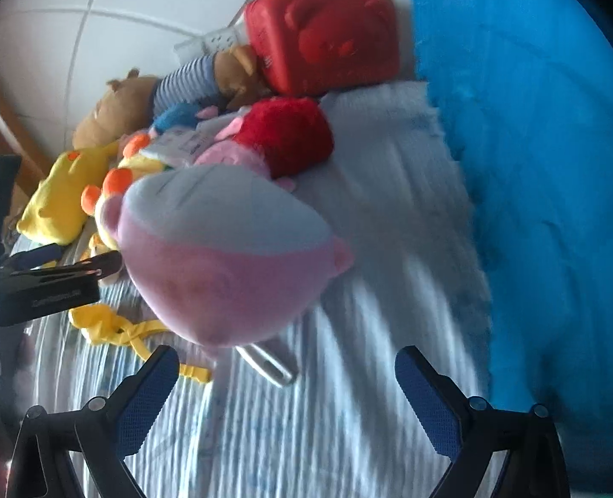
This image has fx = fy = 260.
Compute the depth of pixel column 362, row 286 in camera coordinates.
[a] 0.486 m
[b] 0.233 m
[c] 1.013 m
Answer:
b
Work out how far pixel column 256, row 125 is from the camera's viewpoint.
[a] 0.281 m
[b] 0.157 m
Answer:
a
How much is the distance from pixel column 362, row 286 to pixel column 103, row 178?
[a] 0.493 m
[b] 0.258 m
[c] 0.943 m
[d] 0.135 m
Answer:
a
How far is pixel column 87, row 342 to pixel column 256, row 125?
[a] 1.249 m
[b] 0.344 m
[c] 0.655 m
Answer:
b
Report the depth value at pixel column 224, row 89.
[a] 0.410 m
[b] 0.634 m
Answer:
a
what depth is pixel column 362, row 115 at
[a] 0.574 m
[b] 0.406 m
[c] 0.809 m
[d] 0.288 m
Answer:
b
